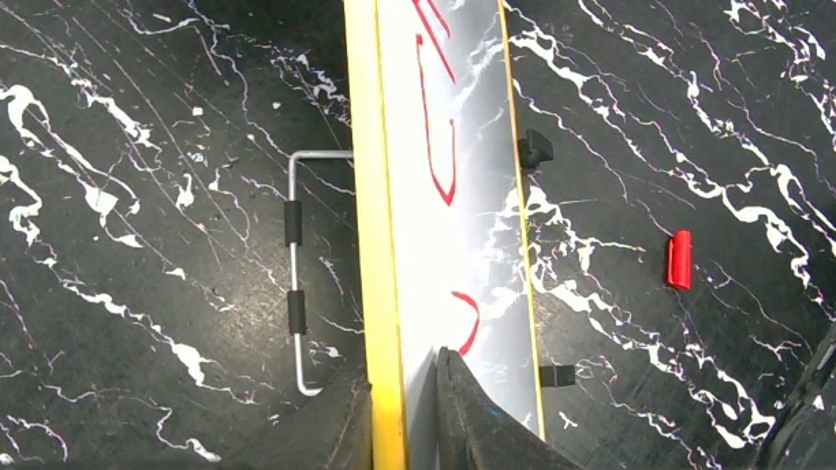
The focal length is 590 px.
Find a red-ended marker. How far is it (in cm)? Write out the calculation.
Pixel: (680, 242)
Opposite edges: (679, 231), (679, 288)
Size in the image = 288 - 231 = 57 px
True size ≈ 4.1 cm
Distance = focal length × true size / size in the image = 590 × 4.1 / 57 = 42.4 cm
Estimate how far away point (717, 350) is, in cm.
42.7
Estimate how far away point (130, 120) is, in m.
0.358
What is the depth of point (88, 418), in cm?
33.5
